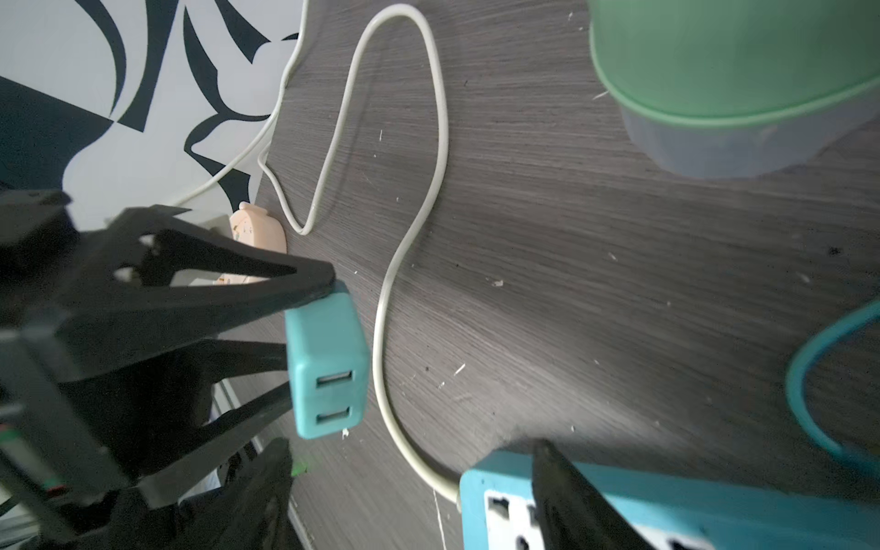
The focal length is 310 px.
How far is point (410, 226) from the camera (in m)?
0.231
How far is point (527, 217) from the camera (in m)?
0.182
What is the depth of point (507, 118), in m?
0.199
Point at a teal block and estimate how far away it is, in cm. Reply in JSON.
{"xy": [328, 352], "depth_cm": 10.6}
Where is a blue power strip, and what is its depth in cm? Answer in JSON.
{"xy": [685, 514], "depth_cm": 10.5}
